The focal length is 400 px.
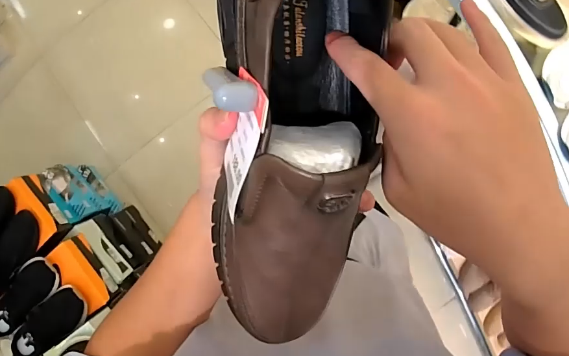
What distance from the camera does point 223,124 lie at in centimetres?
21.4

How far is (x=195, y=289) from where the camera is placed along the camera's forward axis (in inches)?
12.07

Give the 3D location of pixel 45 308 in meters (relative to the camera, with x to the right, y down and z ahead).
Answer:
(-0.603, 0.315, 0.835)

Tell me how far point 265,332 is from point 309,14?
0.663 feet

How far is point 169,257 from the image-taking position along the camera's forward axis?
0.996ft

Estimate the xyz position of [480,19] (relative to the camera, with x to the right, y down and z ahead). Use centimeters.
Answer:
(11.0, -9.2, 19.2)

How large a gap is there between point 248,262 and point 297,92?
0.341 ft

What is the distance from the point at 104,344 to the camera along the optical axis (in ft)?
0.965

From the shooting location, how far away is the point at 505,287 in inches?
6.47

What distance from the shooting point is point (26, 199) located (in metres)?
0.862

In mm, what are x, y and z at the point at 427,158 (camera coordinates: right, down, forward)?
(61, -10, 163)

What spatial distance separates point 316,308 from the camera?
0.255m

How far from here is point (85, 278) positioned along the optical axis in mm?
877

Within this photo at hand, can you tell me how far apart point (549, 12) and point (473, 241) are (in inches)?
23.51

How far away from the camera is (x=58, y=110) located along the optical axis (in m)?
1.470
